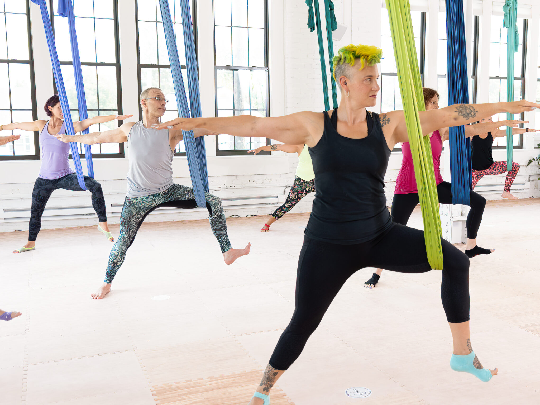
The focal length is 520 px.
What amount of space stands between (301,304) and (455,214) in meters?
4.01

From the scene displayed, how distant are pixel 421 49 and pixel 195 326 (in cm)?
699

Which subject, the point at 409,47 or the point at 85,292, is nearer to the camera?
the point at 409,47

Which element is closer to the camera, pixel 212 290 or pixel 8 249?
pixel 212 290

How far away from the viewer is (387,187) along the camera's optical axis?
8.35 m

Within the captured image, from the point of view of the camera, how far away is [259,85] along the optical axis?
7754 millimetres

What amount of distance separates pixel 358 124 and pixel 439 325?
162 cm

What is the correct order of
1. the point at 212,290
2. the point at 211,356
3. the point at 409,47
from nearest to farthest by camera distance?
the point at 409,47 < the point at 211,356 < the point at 212,290

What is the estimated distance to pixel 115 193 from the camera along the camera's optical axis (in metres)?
7.05

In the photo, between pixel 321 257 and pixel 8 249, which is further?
pixel 8 249

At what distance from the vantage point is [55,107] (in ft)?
16.7

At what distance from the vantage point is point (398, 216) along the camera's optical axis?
12.5 ft

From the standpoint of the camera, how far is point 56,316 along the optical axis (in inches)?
136

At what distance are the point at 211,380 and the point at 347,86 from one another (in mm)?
1485

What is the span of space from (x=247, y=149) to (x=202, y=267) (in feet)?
11.2

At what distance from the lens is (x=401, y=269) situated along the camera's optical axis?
202 cm

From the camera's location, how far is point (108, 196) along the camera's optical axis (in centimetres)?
703

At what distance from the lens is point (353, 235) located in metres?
1.95

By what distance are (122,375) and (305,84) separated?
5.93 m

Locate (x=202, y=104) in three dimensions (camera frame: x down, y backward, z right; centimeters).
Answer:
(-139, -739, -94)

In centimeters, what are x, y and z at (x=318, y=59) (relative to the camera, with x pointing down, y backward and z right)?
(-213, -769, 72)

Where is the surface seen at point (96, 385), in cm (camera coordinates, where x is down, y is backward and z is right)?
(85, -244, -80)

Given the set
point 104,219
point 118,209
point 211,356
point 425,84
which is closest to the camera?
point 211,356
